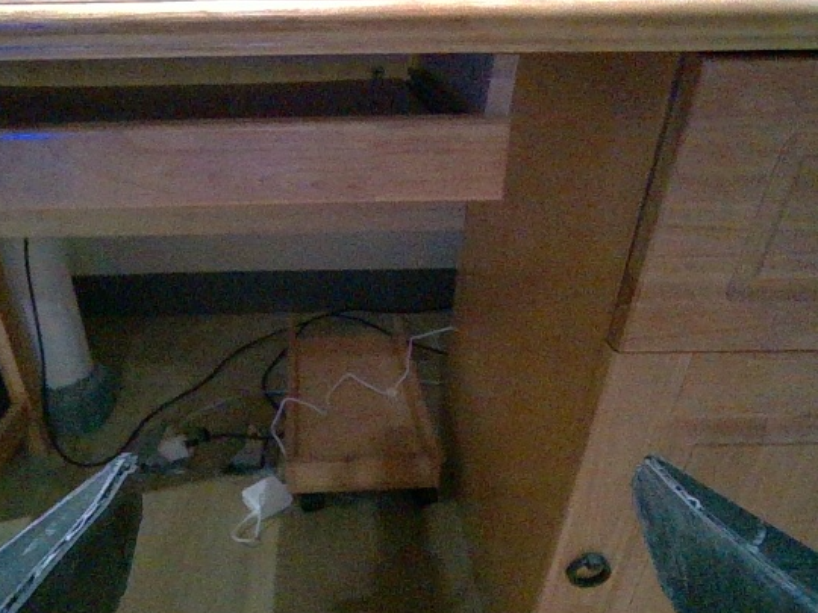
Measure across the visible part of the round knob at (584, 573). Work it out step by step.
Real size: about 3.9 cm
Edge pixels: (571, 582), (606, 558)
Size in pixels = sqrt((606 - 571)^2 + (582 - 558)^2) = 42 px
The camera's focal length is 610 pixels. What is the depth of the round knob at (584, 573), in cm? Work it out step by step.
Distance from the camera = focal length * real size / size in pixels = 610 * 3.9 / 42 = 56.6 cm
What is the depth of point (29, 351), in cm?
102.8
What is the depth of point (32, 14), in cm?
29.4
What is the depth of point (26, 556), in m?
0.074
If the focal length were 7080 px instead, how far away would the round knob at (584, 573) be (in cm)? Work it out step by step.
Distance from the camera = focal length * real size / size in pixels = 7080 * 3.9 / 42 = 657.4 cm
